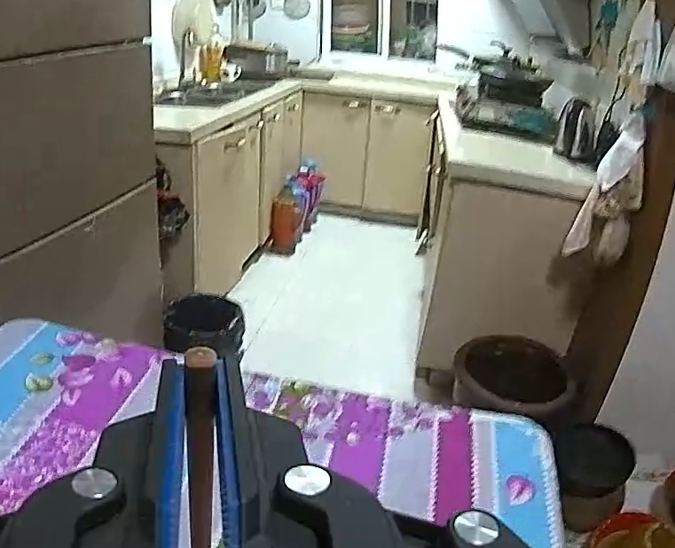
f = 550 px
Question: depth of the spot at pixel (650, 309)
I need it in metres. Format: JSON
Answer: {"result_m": 1.295}

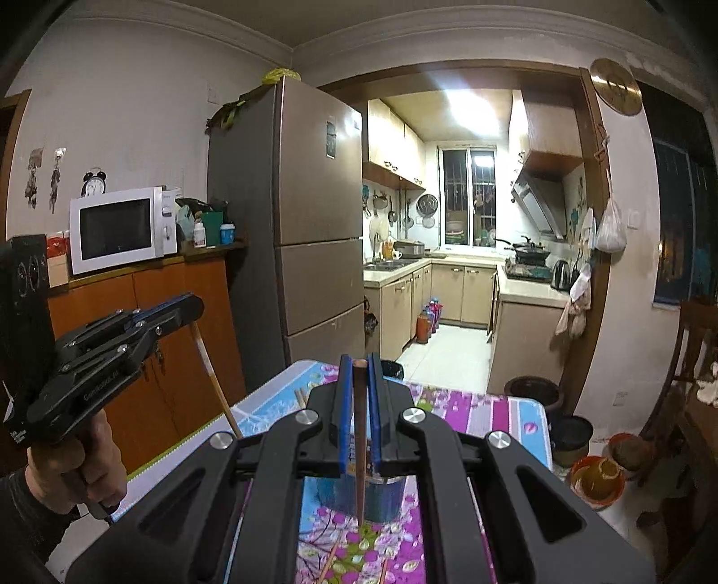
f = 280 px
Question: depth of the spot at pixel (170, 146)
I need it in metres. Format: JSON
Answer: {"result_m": 0.951}

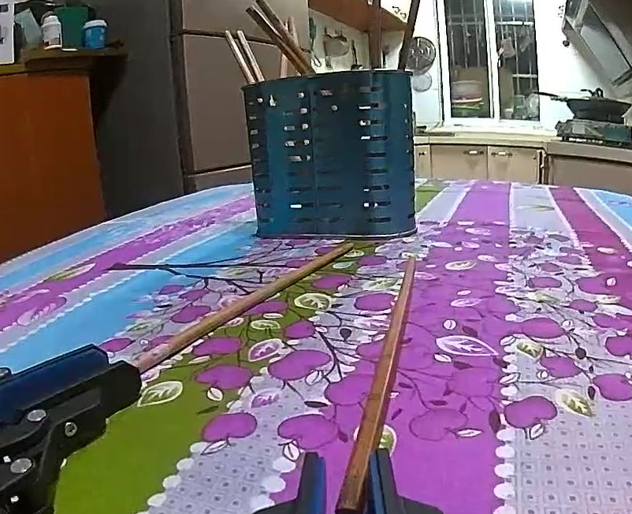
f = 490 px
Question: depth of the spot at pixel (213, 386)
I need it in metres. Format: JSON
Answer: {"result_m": 0.184}

